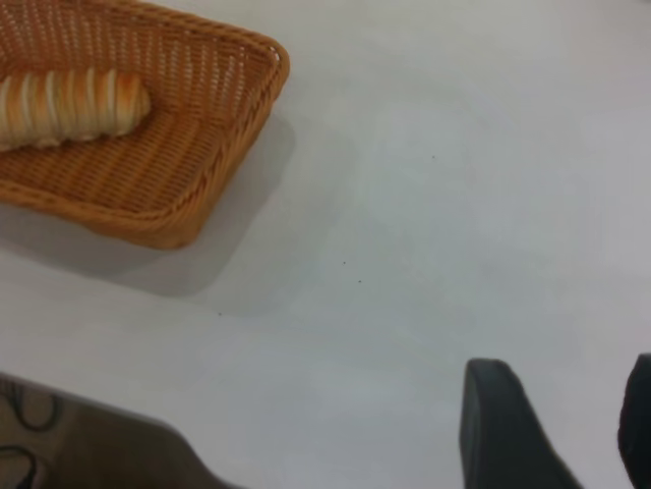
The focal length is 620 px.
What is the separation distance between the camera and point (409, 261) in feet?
1.578

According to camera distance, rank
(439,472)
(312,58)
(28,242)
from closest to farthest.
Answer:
1. (439,472)
2. (28,242)
3. (312,58)

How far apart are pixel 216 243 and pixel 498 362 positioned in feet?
0.750

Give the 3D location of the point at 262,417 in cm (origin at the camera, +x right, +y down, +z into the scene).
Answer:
(-3.8, 11.2, 41.7)

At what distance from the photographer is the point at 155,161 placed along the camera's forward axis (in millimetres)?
507

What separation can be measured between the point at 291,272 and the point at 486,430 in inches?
14.93

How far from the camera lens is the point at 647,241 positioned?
1.624 feet

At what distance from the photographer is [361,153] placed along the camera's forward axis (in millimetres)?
535

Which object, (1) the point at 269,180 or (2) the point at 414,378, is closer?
(2) the point at 414,378

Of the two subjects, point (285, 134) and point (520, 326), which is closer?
point (520, 326)

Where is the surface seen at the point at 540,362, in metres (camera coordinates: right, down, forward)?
(0.156, 0.079, 0.441)

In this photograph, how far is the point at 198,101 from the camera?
1.726 feet

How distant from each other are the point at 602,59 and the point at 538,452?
23.70 inches

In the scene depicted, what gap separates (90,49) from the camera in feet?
1.756

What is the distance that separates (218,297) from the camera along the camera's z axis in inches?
18.15

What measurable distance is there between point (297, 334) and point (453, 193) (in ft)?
0.592

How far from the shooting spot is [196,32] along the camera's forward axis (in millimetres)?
491

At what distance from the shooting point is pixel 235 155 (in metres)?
0.436

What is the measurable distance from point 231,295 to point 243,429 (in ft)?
0.326

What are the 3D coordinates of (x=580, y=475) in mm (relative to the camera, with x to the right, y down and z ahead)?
(168, 145, 403)

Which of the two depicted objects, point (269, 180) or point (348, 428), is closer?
point (348, 428)

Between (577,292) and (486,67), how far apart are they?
0.791ft

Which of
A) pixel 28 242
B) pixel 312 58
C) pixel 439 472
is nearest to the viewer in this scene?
pixel 439 472
